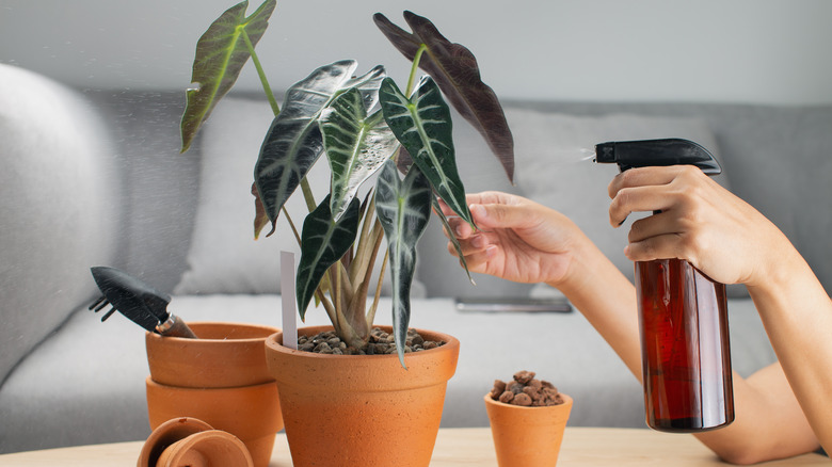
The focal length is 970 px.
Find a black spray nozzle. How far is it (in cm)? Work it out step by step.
Position in the image: (657, 154)
Edge pixels: (595, 150), (716, 159)
Apparent span = √((716 − 595)² + (159 − 150)²) = 121 px
True span ≈ 10.0 cm
Distance = focal length × true span / apparent span = 970 × 10.0 / 121 = 80.2 cm
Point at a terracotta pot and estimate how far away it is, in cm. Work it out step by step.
Position in the image: (210, 356)
Edge pixels: (147, 360), (262, 352)
Apparent span = √((262 − 147)² + (360 − 352)²) = 115 px
True span ≈ 10.5 cm
Distance = focal length × true span / apparent span = 970 × 10.5 / 115 = 88.6 cm
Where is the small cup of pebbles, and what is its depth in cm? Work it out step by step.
Position in the image: (526, 391)
Edge pixels: (492, 388), (562, 397)
Apparent span = √((562 − 492)² + (397 − 388)²) = 71 px
True span ≈ 6.4 cm
Distance = focal length × true span / apparent span = 970 × 6.4 / 71 = 87.4 cm
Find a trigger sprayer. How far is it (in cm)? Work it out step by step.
Position in the image: (678, 313)
Edge pixels: (653, 141), (696, 431)
Apparent span = √((696 − 653)² + (431 − 141)²) = 293 px
True span ≈ 24.4 cm
Distance = focal length × true span / apparent span = 970 × 24.4 / 293 = 80.8 cm
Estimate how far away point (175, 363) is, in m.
0.877
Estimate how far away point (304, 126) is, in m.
0.803
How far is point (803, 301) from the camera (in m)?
0.905
